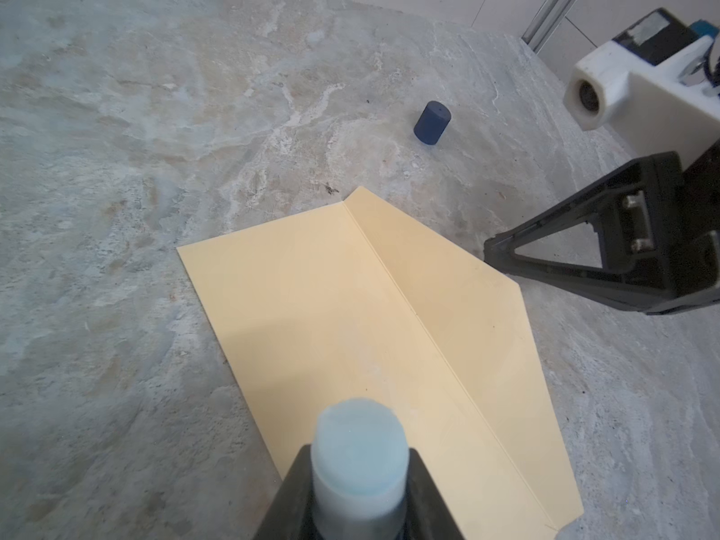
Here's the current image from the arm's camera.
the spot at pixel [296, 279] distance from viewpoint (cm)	17.5
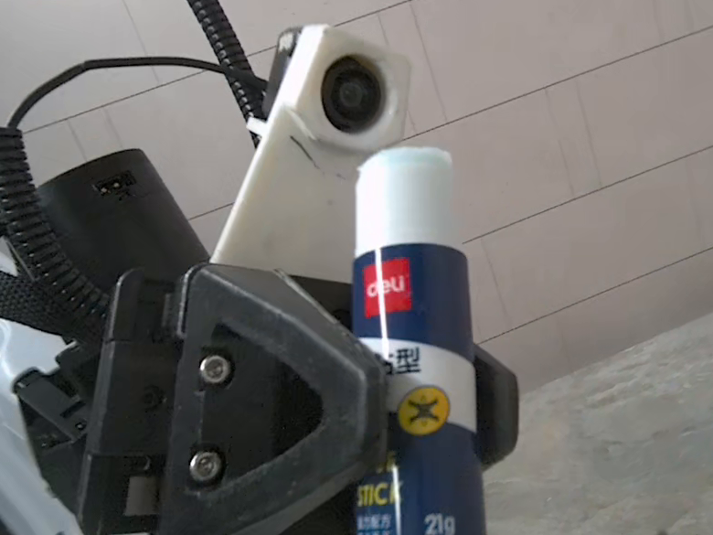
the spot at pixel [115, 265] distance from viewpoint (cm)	25.0
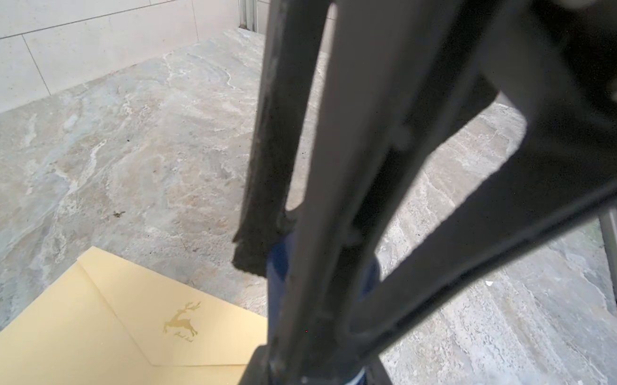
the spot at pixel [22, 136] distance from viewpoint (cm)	38.7
